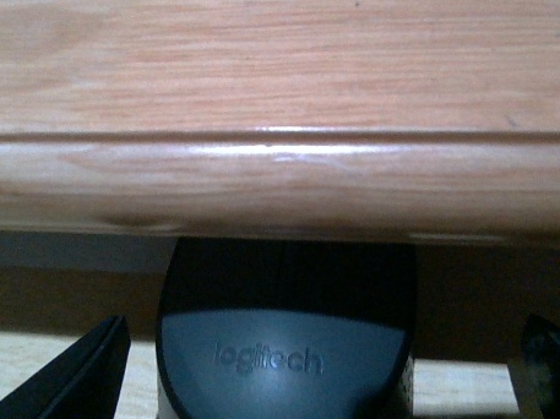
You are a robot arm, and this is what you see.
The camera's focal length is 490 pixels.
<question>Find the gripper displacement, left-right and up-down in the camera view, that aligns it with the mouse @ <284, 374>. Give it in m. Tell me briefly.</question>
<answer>That's 0.006 metres to the left and 0.003 metres down.</answer>
